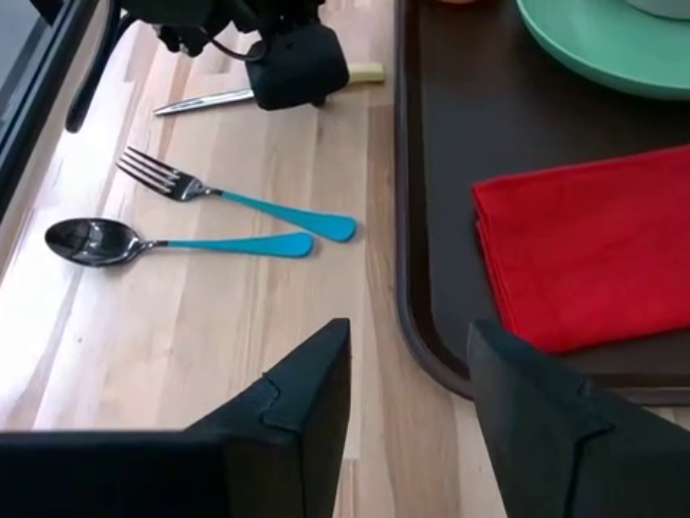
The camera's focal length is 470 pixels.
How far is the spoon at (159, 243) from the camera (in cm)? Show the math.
Real size: about 19.5 cm
Edge pixels: (46, 243), (311, 243)
Size in pixels = 311 - 46 = 265 px
Distance = focal length * real size / size in pixels = 470 * 19.5 / 265 = 34.6 cm
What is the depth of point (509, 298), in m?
0.28
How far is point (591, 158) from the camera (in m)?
0.33
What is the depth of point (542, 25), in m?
0.37
